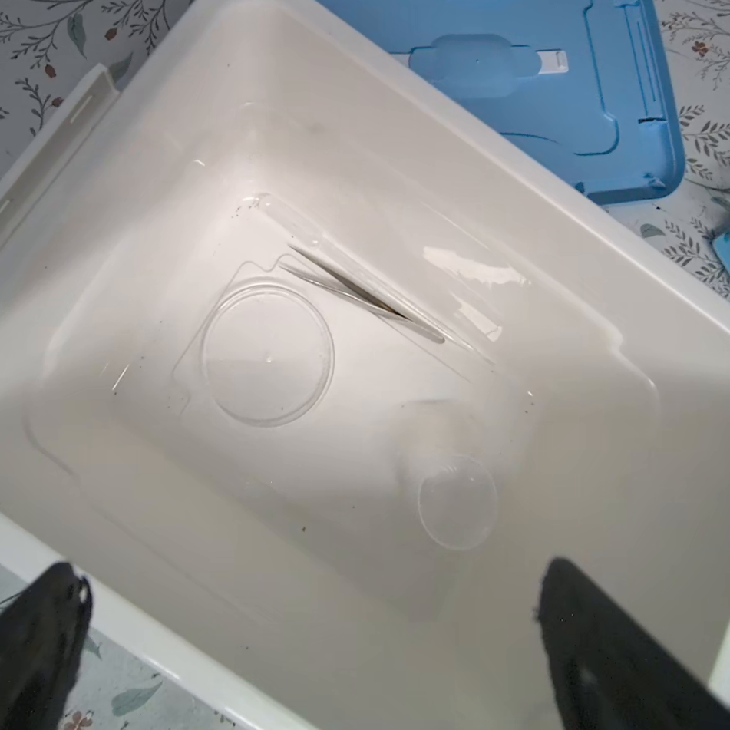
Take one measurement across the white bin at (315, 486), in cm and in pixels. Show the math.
Actual size ≈ 23.8 cm
Edge pixels: (194, 692), (563, 182)
Size in pixels = √((563 - 194)² + (692 - 182)²) = 629 px
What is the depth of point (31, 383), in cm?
24.3
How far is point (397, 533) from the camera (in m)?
0.36
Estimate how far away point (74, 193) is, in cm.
19.9
